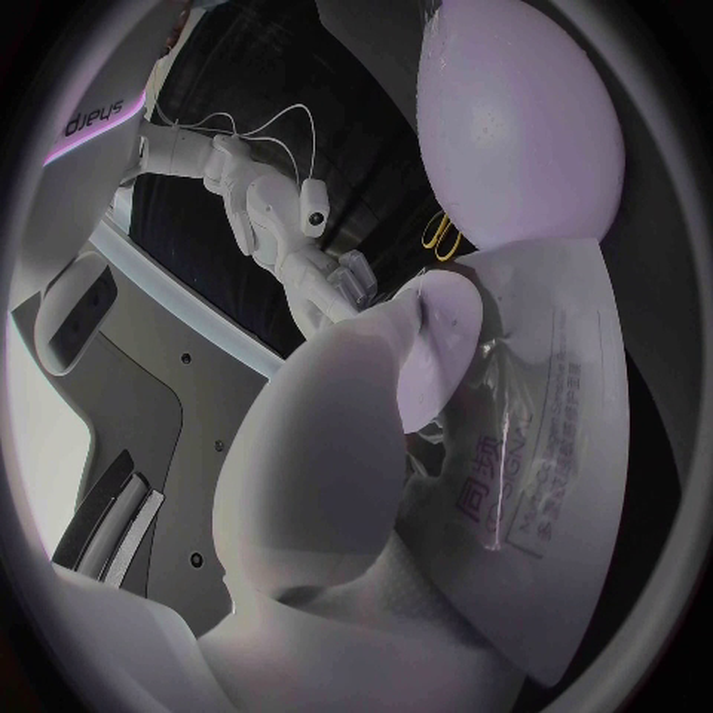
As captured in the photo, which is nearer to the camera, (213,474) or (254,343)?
(213,474)

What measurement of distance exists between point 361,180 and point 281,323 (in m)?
1.05

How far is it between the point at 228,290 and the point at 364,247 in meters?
1.08

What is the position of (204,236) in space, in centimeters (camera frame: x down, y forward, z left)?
(-66.1, 105.6, 105.7)

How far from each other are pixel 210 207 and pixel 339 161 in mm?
842

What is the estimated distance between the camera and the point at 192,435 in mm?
1046

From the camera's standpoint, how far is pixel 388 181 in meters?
0.92

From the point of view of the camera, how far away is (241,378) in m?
1.47

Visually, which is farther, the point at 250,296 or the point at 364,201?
the point at 250,296

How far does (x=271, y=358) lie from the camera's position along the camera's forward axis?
173.9cm

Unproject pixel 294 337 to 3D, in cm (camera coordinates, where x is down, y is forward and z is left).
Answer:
(-12.8, 165.7, 53.4)

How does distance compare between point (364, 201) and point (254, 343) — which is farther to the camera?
point (254, 343)

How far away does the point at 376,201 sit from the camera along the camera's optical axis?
1.00 m

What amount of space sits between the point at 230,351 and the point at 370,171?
145.6 centimetres

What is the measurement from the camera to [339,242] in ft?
3.88

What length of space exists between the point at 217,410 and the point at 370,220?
145.6 centimetres

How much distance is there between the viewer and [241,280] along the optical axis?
1.30 metres

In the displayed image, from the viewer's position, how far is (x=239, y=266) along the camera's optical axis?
1.23m

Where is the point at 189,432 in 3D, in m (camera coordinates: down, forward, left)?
(0.409, 1.036, 1.129)

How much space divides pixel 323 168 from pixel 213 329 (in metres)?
1.28

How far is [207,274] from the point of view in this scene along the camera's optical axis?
49.27 inches
